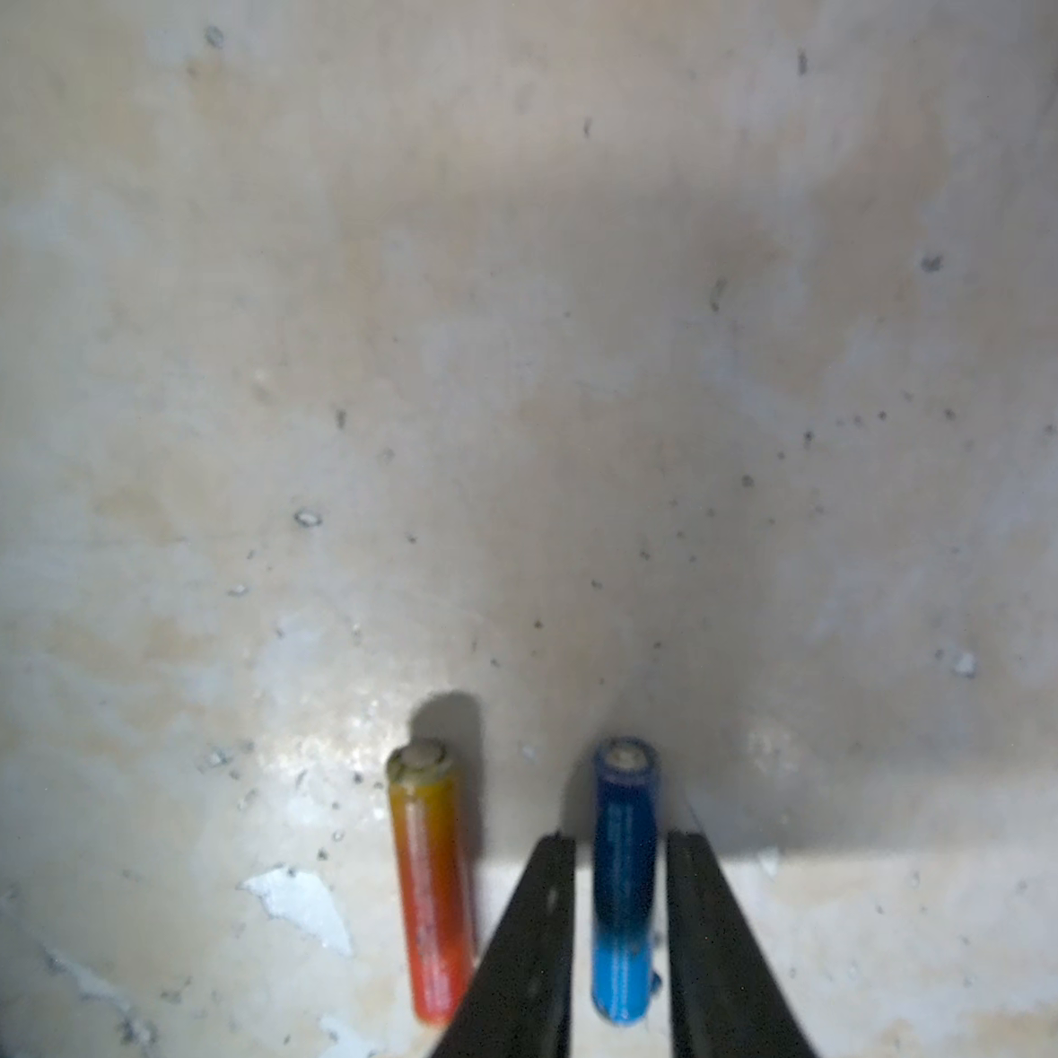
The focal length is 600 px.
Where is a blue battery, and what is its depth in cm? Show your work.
Pixel: (625, 878)
Endpoints: (624, 1026), (626, 737)
Span in the image = √((626 - 624)² + (1026 - 737)²) = 289 px
True span ≈ 4.4 cm
Distance from the camera = focal length × true span / span in the image = 600 × 4.4 / 289 = 9.1 cm
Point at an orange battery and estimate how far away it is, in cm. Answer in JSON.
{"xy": [430, 887], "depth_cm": 8.8}
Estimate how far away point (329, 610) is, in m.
0.09
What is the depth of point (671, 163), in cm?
7.6
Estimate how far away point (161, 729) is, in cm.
9.2
